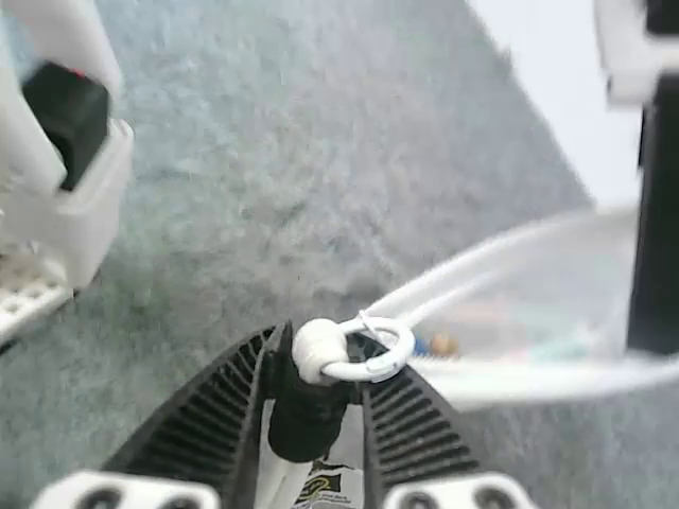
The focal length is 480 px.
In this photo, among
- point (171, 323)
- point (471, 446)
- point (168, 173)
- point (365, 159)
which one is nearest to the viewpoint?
point (471, 446)

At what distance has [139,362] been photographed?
256 mm

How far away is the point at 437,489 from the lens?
3.15 inches

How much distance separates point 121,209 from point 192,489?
0.257 meters

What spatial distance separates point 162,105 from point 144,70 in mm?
34

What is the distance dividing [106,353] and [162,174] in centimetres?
12.5

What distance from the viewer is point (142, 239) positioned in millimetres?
291

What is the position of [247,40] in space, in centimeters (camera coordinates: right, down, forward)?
(-9.1, -19.1, 42.7)

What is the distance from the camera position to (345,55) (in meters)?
0.480

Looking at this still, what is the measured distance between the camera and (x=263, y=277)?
0.312m

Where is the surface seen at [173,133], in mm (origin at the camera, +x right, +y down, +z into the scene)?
(-125, -86, 340)

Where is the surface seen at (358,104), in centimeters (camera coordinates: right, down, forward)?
(0.8, -14.1, 44.8)

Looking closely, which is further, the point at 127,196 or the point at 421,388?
the point at 127,196

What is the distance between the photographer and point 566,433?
344 millimetres

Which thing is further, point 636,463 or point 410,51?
point 410,51

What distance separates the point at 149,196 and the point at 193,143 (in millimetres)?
58

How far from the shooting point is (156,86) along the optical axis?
1.165ft

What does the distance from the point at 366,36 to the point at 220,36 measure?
17.2 cm

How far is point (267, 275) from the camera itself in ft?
1.030

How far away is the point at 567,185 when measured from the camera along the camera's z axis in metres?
0.529

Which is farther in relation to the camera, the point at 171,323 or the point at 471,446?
the point at 171,323

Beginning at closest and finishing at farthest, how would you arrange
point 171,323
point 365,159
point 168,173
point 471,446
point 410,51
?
point 471,446
point 171,323
point 168,173
point 365,159
point 410,51

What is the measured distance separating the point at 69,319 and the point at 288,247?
0.447ft
